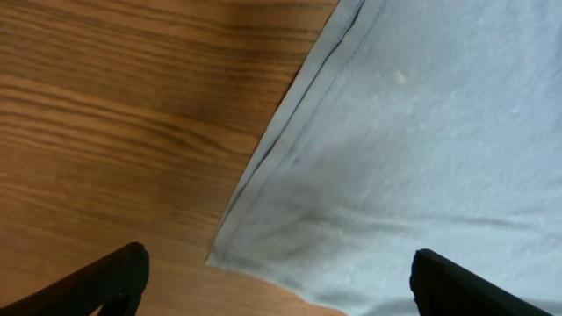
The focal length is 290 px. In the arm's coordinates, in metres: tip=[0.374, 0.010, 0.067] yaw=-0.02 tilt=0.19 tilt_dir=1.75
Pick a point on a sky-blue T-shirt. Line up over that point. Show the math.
Sky-blue T-shirt: at (421, 132)
Where the gripper would land: (285, 183)
Error right in the image ≈ 0.074 m
Error up in the image ≈ 0.032 m
Image right, in the arm's axes = (cos(yaw), sin(yaw)) = (cos(-0.02), sin(-0.02)) = (1.000, -0.020)
Image up, in the arm's axes = (-sin(yaw), cos(yaw)) = (0.020, 1.000)
Move = error right × image right + error up × image up = 0.074 × (1.000, -0.020) + 0.032 × (0.020, 1.000) = (0.075, 0.031) m
Goal = tip + move = (0.374, 0.010) + (0.075, 0.031) = (0.449, 0.041) m
Distance to move = √(0.075² + 0.031²) = 0.081 m
Lined up to begin with (within 0.02 m)? 0.081 ≥ 0.02, so no
